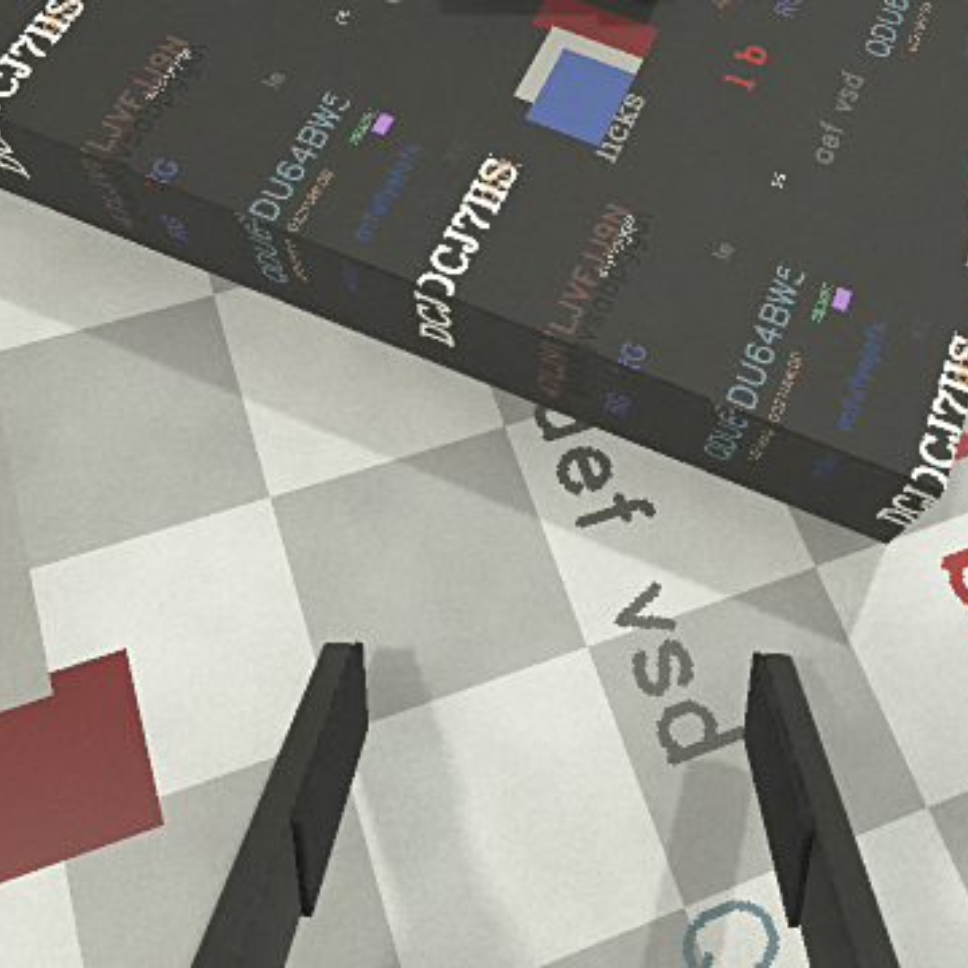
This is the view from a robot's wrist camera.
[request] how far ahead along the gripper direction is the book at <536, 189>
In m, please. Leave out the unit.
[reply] 0.053
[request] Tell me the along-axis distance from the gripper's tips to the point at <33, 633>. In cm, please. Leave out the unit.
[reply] 1.1
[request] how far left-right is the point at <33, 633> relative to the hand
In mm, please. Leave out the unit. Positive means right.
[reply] -91
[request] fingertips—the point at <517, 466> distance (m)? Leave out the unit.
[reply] 0.046
